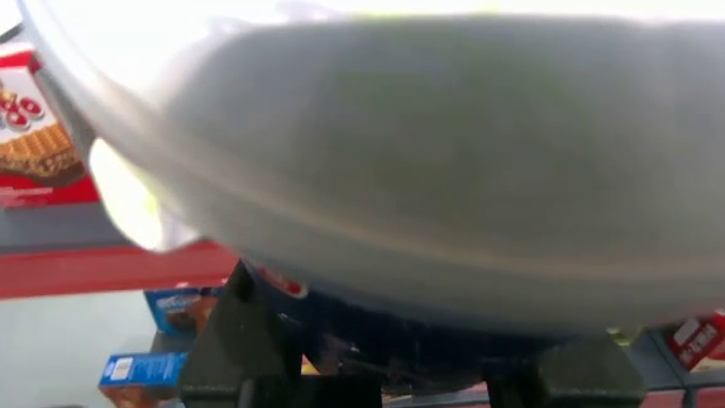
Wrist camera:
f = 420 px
Note to self: check how much farther the spot at pixel <44, 366> is from the camera than the spot at pixel <25, 134>. [centimeters] Answer in a sentence.
Answer:
The front-to-back separation from the spot at pixel <25, 134> back to the spot at pixel <44, 366> is 76.8 cm.
Can you tell how far the spot at pixel <29, 370> is from the camera? [centimeters] Answer in a sentence.
Answer:
The z-distance from the camera to the spot at pixel <29, 370> is 109.1 cm.
camera to the spot at pixel <13, 222> distance pls
[centimeters] Answer in a sentence.
Answer:
The spot at pixel <13, 222> is at a depth of 36.0 cm.
How much is the distance from the spot at pixel <25, 134> to the spot at pixel <44, 366>? [centimeters] Answer in a sentence.
Answer:
The distance separating the spot at pixel <25, 134> and the spot at pixel <44, 366> is roughly 107.6 cm.
